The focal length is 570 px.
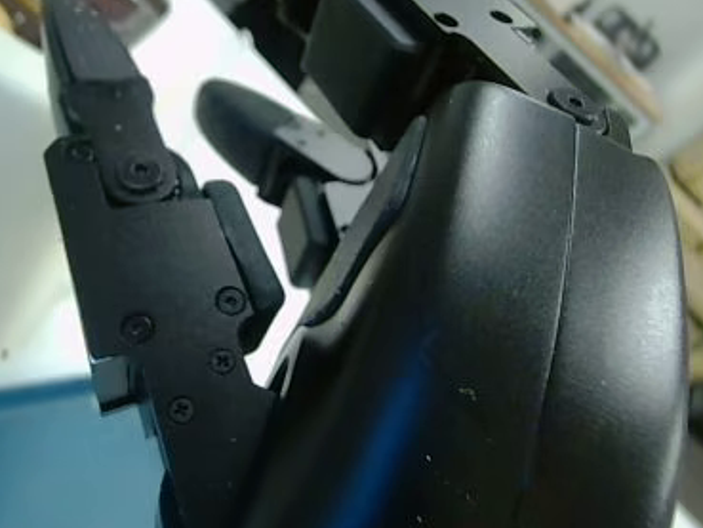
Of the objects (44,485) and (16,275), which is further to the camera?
(44,485)

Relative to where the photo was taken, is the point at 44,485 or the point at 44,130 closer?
the point at 44,130

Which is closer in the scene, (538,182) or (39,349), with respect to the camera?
(538,182)

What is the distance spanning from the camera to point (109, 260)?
0.073 metres

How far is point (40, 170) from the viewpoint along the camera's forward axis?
0.525 feet

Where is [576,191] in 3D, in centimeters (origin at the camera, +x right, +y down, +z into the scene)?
(2.7, -0.9, 7.3)

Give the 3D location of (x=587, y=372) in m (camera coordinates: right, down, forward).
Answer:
(0.024, 0.011, 0.063)

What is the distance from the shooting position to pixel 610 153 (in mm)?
79

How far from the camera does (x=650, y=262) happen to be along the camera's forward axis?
2.84 inches

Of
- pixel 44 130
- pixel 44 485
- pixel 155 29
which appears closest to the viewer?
pixel 44 130

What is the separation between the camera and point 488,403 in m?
0.058

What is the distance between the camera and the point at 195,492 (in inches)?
2.55

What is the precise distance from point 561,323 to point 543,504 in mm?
18

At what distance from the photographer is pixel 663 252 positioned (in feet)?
0.242

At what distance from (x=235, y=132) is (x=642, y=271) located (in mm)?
92

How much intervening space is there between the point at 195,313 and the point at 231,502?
2.3cm

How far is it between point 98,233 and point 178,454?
1.22 inches

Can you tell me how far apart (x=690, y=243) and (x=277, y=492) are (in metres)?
3.376

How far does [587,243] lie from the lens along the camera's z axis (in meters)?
0.070

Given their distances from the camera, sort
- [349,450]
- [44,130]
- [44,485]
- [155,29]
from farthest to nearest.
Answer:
[44,485] > [155,29] > [44,130] > [349,450]

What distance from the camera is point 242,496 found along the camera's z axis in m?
0.065

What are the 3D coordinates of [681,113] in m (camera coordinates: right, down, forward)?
(2.086, -0.969, 3.867)
